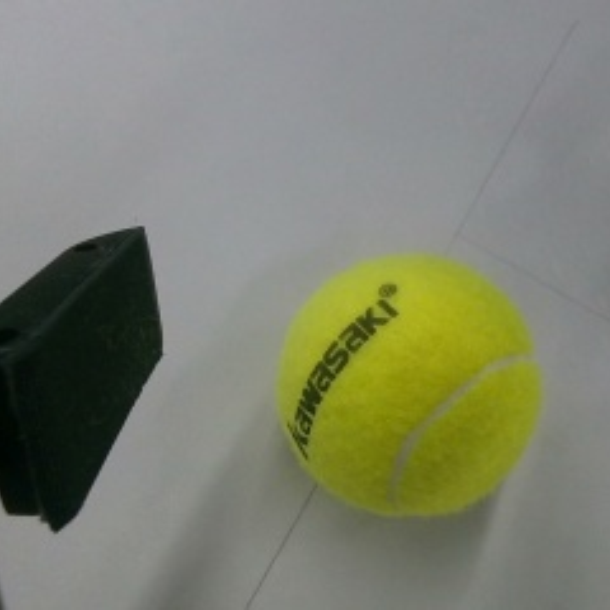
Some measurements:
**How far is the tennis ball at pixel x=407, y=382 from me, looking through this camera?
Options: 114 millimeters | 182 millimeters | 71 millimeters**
114 millimeters

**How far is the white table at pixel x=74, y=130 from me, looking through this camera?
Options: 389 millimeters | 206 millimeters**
206 millimeters

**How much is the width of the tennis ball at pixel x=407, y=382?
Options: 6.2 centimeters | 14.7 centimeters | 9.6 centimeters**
6.2 centimeters

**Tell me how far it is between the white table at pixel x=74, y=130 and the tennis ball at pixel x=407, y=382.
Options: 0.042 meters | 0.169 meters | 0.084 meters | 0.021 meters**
0.169 meters

